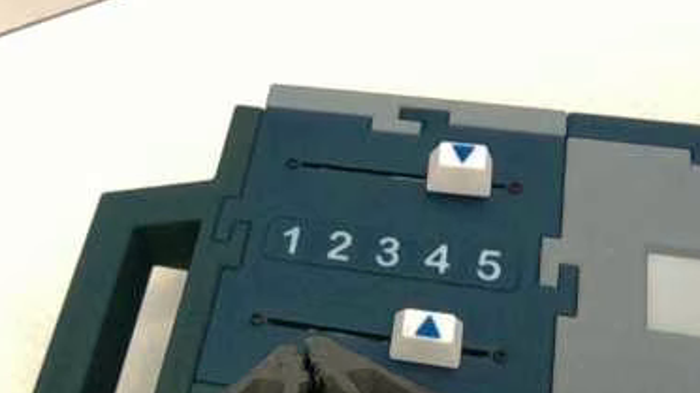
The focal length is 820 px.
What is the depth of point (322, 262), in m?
0.250
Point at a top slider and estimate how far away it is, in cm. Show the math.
Location: (460, 168)
Opposite edges: (428, 166), (492, 172)
Apparent size = √((492 - 428)² + (172 - 166)²) = 64 px
Physical size ≈ 1.9 cm
Depth = focal length · physical size / apparent size = 820 · 1.9 / 64 = 24.3 cm
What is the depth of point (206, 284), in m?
0.252
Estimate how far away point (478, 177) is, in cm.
24.5
